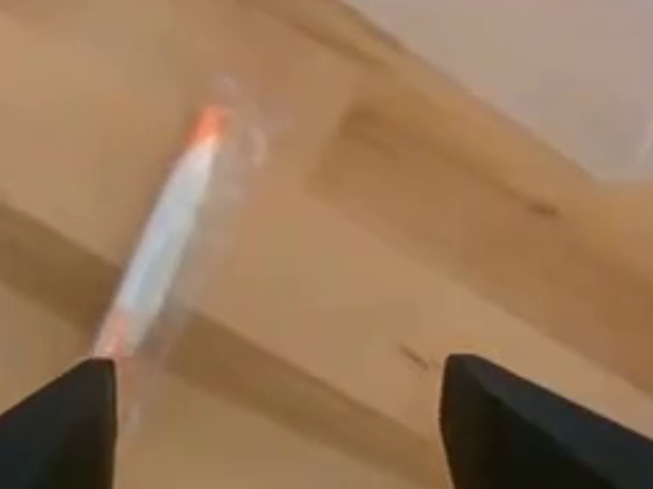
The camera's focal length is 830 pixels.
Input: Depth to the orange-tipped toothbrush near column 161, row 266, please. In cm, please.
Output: 22.1 centimetres
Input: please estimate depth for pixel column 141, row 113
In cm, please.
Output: 22.3 centimetres
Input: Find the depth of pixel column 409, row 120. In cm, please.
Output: 24.5 centimetres
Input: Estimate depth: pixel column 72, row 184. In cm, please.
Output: 21.7 centimetres
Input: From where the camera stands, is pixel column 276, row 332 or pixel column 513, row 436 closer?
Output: Pixel column 513, row 436
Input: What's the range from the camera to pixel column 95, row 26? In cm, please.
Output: 22.1 centimetres
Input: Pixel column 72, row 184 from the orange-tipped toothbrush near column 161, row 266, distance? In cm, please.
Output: 3.2 centimetres
